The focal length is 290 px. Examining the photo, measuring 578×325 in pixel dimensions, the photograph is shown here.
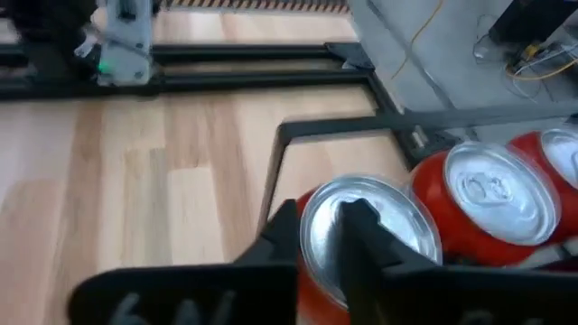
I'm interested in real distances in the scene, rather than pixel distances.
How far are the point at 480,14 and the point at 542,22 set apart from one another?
1.315ft

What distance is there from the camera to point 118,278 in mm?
35

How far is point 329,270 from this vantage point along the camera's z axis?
0.095m

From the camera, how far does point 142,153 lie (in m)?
0.262

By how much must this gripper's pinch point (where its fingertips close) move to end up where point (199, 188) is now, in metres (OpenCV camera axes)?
(-0.092, 0.002, 0.147)

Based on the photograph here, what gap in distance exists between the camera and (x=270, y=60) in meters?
0.349

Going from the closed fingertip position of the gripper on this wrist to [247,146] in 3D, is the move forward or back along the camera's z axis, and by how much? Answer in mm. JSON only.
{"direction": "forward", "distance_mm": 177}

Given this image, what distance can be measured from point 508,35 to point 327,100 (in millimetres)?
2554

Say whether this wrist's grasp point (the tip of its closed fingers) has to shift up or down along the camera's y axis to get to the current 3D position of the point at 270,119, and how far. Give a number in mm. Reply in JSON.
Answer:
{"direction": "up", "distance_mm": 66}

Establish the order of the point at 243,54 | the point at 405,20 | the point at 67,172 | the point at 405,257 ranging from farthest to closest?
1. the point at 405,20
2. the point at 243,54
3. the point at 67,172
4. the point at 405,257

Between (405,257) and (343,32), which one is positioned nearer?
(405,257)

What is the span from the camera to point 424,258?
0.065 meters

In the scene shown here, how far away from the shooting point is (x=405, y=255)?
0.065 meters

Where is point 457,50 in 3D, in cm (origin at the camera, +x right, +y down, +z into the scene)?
(111.2, -76.9, 194.8)

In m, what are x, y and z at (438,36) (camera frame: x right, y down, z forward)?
(1.009, -0.882, 1.998)

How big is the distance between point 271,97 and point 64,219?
0.217 m

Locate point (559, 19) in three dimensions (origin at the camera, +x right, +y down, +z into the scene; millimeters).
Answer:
(1946, -1057, 2113)

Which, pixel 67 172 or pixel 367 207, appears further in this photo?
pixel 67 172

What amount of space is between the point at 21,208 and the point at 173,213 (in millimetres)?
111

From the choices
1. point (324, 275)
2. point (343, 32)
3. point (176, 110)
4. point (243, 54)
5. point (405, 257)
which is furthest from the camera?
point (343, 32)

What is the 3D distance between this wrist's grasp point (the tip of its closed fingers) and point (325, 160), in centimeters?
18.7

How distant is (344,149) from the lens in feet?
0.998

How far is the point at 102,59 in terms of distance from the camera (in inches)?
11.11

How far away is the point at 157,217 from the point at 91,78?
0.162 metres

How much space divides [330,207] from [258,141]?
0.645 ft

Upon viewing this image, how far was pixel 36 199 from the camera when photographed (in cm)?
22.6
